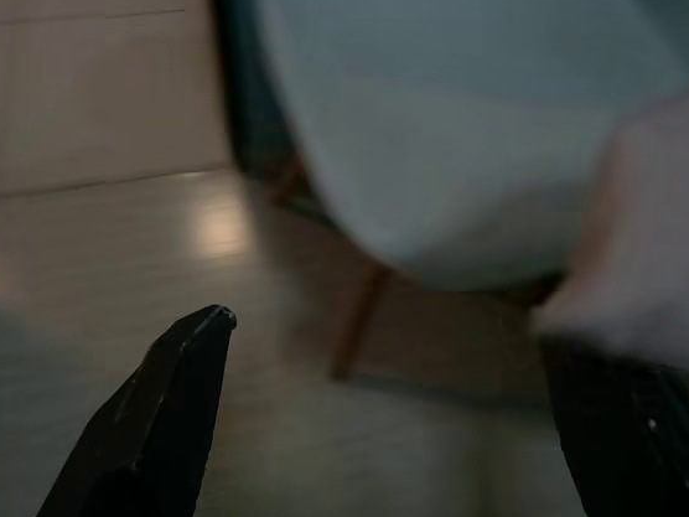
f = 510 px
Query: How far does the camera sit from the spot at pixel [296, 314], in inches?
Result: 36.0
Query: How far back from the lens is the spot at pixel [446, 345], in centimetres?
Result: 89.5
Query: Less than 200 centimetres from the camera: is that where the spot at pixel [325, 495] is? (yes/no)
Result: Yes.
